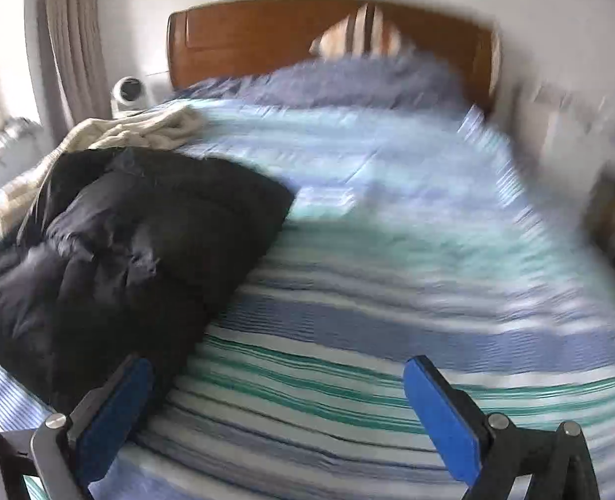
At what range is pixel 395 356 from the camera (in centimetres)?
24.2

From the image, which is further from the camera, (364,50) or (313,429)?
(364,50)

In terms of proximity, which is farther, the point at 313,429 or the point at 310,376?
the point at 310,376

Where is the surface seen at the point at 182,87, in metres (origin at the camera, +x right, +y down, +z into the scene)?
(-0.668, -0.920, 1.419)

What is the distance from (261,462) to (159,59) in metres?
2.048

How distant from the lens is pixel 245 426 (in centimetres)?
18.4

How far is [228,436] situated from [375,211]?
34.9 centimetres

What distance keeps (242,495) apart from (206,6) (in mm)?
1820

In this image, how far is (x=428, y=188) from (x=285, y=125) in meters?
0.464

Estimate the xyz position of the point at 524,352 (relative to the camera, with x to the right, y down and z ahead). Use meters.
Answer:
(0.211, 0.093, 0.225)

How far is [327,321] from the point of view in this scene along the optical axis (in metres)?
0.270

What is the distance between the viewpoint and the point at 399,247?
36.3 cm

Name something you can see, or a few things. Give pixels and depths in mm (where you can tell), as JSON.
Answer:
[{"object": "bedspread", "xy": [381, 319], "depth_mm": 275}, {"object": "jacket", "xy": [124, 255]}]

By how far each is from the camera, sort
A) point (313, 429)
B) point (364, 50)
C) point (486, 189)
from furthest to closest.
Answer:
point (364, 50) > point (486, 189) > point (313, 429)

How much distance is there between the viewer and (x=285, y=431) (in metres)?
0.183

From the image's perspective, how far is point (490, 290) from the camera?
0.292 meters

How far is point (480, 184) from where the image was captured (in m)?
0.545

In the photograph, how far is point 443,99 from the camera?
3.311 ft
